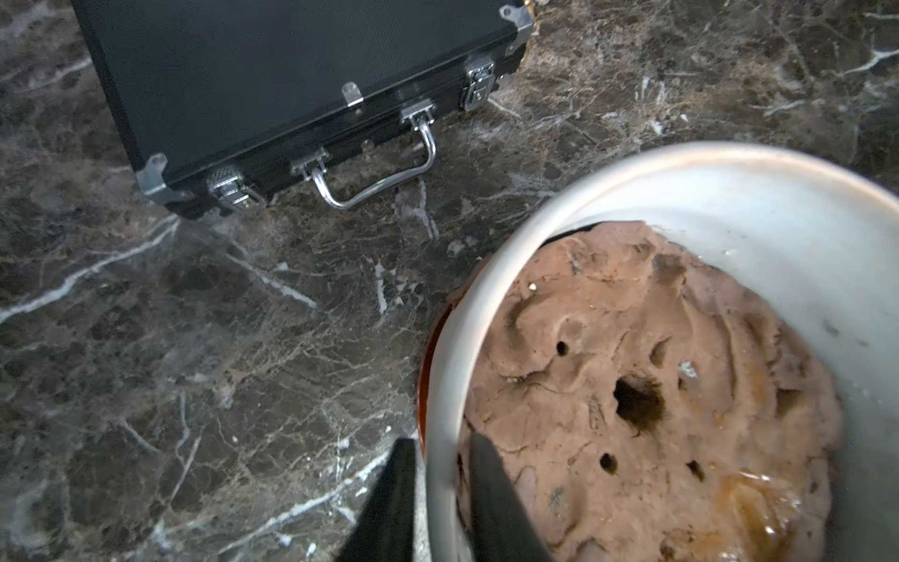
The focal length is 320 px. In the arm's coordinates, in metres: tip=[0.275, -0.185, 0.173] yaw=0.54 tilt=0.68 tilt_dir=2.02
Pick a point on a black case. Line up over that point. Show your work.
Black case: at (235, 83)
Going straight down, the gripper lands at: (442, 450)
Gap right in the picture ≈ -0.134 m
Gap up in the picture ≈ 0.193 m
Picture right, in the arm's axes = (cos(yaw), sin(yaw)) = (cos(0.54), sin(0.54)) = (0.858, 0.514)
Picture up, in the arm's axes = (-sin(yaw), cos(yaw)) = (-0.514, 0.858)
Move = gap right * picture right + gap up * picture up = -0.134 * (0.858, 0.514) + 0.193 * (-0.514, 0.858) = (-0.214, 0.097) m
Goal = tip + move = (0.275, -0.185) + (-0.214, 0.097) = (0.061, -0.088) m
Distance to move = sqrt((-0.214)^2 + 0.097^2) = 0.235 m
Lined up before moving (within 0.02 m)? 0.235 >= 0.02, so no
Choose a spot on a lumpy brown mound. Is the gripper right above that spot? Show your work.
Lumpy brown mound: at (681, 366)
Going straight down, the gripper lands at: (442, 450)
Gap right in the picture ≈ 0.106 m
Gap up in the picture ≈ 0.021 m
Picture right, in the arm's axes = (cos(yaw), sin(yaw)) = (cos(0.54), sin(0.54)) = (0.858, 0.514)
Picture up, in the arm's axes = (-sin(yaw), cos(yaw)) = (-0.514, 0.858)
Move = gap right * picture right + gap up * picture up = 0.106 * (0.858, 0.514) + 0.021 * (-0.514, 0.858) = (0.080, 0.073) m
Goal = tip + move = (0.275, -0.185) + (0.080, 0.073) = (0.355, -0.112) m
Distance to move = sqrt(0.080^2 + 0.073^2) = 0.108 m
Lined up (within 0.02 m)? 0.108 >= 0.02, so no
